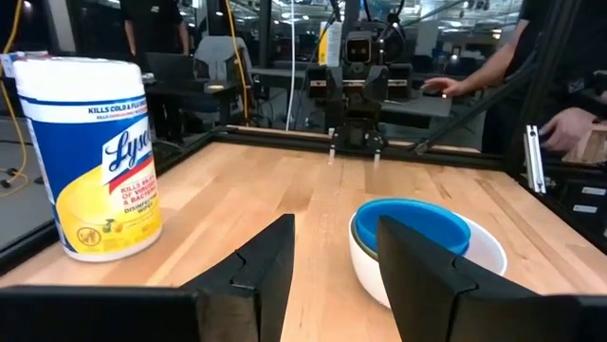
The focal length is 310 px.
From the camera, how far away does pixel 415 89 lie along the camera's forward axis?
56.23 inches

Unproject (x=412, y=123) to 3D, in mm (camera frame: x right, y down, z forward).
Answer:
(368, -175, 1066)

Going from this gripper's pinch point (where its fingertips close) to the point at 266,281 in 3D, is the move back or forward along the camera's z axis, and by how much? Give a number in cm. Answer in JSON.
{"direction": "back", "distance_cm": 4.6}

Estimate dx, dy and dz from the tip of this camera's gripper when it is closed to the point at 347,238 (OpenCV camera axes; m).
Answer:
(0.047, 0.070, 0.314)

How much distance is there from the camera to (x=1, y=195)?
229.9 cm

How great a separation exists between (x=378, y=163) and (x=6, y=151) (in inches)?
158.45

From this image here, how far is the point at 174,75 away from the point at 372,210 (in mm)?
2336

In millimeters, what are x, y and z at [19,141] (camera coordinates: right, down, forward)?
(-3197, -372, 3388)

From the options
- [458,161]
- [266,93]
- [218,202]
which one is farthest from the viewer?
[266,93]

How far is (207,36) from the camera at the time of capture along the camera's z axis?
11.318ft

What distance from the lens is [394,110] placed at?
106.2 cm

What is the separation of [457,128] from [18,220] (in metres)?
2.63

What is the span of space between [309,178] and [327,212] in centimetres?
13.8

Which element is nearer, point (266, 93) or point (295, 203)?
point (295, 203)

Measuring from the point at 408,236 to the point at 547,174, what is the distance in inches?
31.12

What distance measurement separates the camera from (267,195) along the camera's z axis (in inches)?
21.01

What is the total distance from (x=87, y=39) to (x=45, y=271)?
4.46m

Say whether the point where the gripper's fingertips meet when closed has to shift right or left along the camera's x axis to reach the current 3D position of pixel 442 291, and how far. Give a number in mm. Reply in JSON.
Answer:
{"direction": "right", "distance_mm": 18}

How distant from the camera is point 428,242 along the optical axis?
3.25 inches

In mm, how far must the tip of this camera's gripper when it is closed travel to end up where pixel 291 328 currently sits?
214

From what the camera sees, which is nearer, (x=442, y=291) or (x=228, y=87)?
(x=442, y=291)

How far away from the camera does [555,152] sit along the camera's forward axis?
29.67 inches

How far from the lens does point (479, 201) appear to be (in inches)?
22.17

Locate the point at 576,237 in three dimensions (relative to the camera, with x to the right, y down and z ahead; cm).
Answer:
(41.1, 9.7, 46.2)

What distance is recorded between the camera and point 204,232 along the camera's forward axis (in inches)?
16.39

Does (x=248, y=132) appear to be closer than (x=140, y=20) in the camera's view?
Yes

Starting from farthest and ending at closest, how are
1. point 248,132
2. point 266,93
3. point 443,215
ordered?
point 266,93 > point 248,132 > point 443,215
